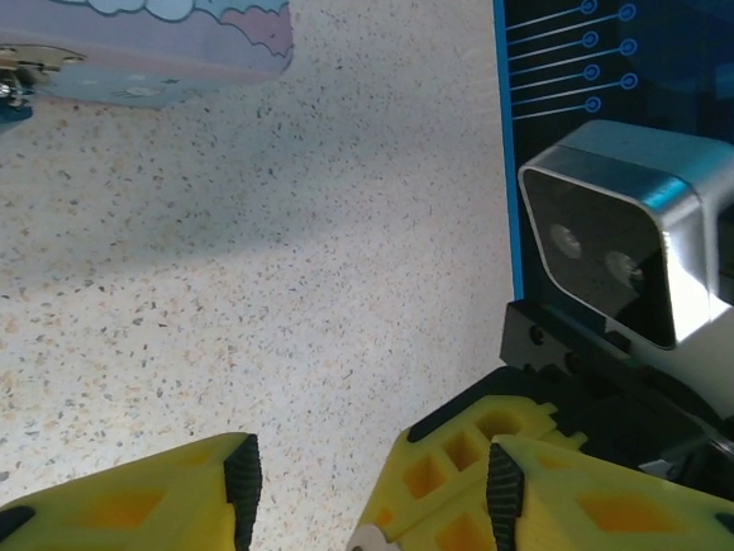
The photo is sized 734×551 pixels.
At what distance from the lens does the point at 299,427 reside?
0.292 metres

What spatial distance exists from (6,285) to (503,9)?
2.040ft

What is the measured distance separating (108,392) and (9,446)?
37 millimetres

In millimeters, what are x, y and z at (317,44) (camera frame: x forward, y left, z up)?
(308, 31, 144)

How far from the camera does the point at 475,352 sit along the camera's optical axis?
0.509m

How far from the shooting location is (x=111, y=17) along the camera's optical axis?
0.127 metres

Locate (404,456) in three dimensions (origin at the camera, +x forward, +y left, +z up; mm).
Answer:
(131, -10, -48)

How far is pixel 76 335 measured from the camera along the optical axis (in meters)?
0.189

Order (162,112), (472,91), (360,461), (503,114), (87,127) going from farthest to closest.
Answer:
(503,114) → (472,91) → (360,461) → (162,112) → (87,127)

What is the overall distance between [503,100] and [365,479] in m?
0.482

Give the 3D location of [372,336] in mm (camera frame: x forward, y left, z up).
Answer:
(356, -4, -44)

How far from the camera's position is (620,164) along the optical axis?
0.100 m

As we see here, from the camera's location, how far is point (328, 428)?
31.5cm

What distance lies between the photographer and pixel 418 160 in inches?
16.26

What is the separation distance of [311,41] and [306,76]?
2.4 centimetres

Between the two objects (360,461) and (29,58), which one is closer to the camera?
(29,58)

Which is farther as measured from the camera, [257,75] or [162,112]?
[162,112]

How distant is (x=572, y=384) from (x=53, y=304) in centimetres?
18.2

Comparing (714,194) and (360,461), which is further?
(360,461)

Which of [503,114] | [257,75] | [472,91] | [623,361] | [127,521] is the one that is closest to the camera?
[127,521]

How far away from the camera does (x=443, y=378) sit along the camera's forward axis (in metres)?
0.450

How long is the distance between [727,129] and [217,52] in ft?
1.859

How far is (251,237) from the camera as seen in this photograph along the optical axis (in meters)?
0.263
